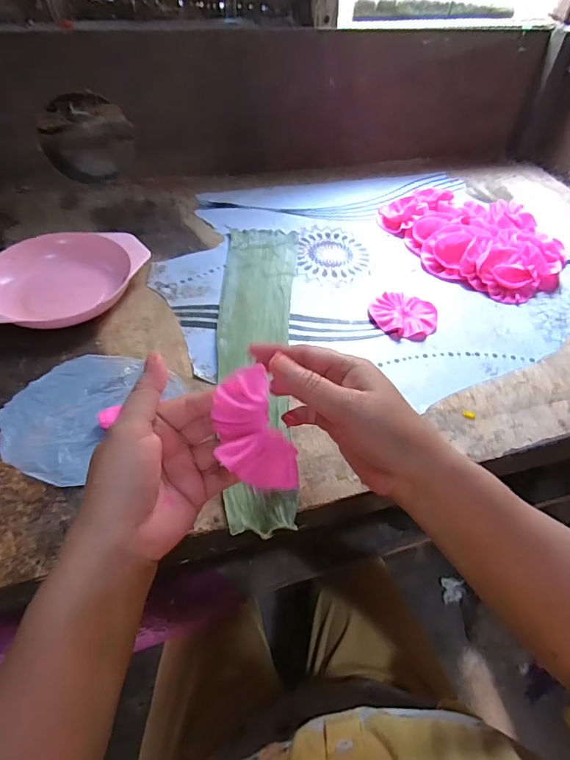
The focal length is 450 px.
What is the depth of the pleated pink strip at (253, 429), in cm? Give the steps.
Edges: (240, 368), (286, 491)
Real size ≈ 8.0 cm
Size in the image = √((286 − 240)² + (491 − 368)²) = 131 px
Distance = focal length × real size / size in the image = 450 × 8.0 / 131 = 27.5 cm
